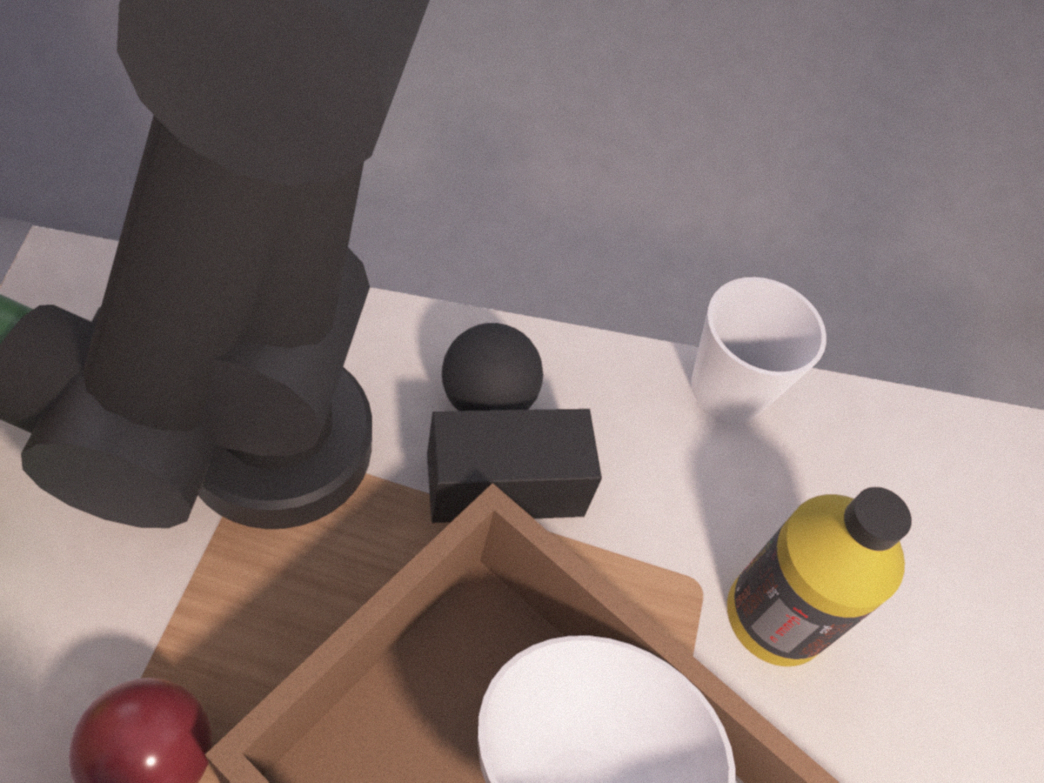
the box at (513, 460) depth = 58.3 cm.
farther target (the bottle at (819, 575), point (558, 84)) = Point (558, 84).
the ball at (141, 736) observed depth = 46.1 cm.
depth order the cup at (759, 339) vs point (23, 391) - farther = The cup at (759, 339).
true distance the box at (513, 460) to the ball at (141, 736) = 24.5 cm.
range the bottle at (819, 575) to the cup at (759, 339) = 22.7 cm.
